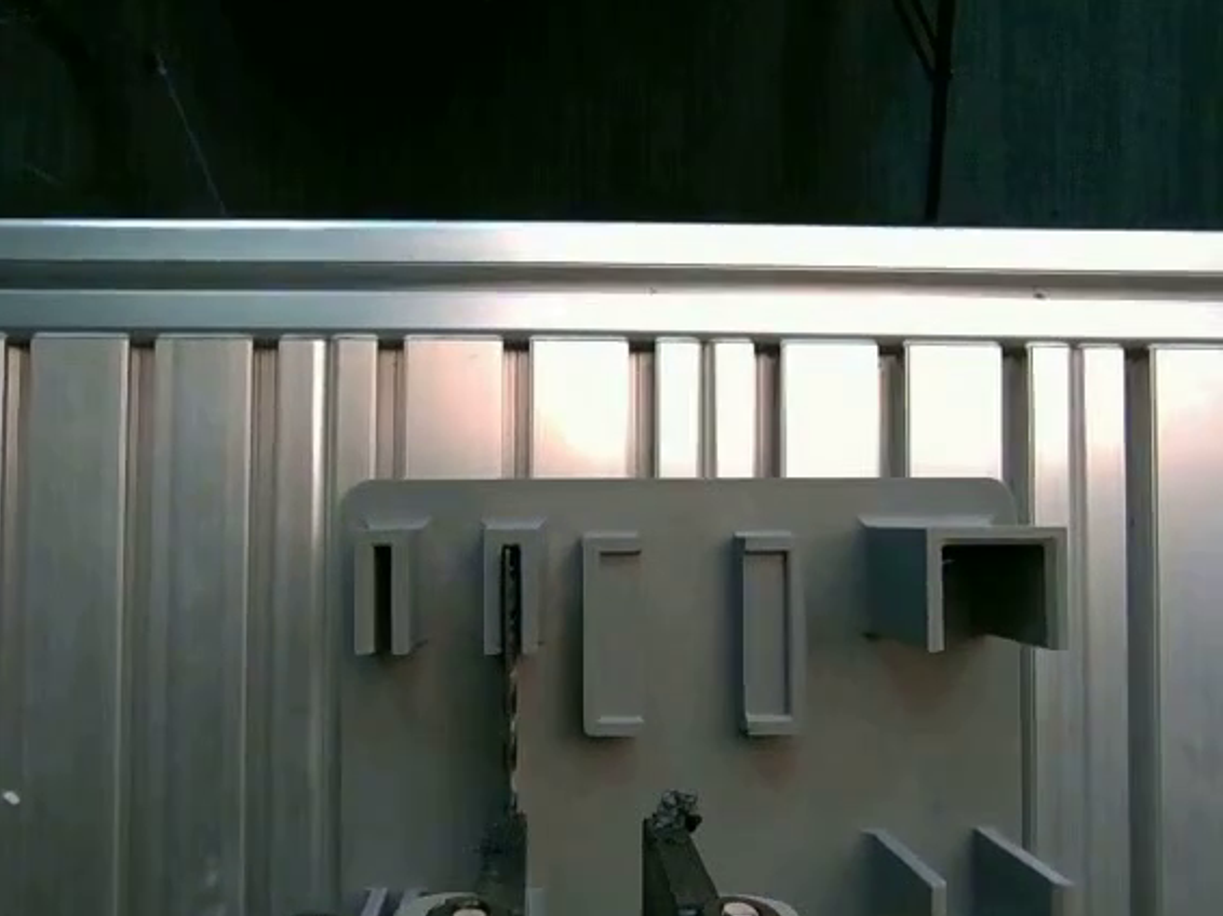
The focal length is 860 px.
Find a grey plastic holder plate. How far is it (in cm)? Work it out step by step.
Pixel: (707, 659)
Endpoints: (340, 737), (1020, 737)
Span in pixels = 1020 - 340 = 680 px
Real span ≈ 21.0 cm
Depth = focal length · real span / span in pixels = 860 · 21.0 / 680 = 26.6 cm
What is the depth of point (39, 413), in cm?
26.9
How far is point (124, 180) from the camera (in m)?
1.107
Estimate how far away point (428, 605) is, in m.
0.261
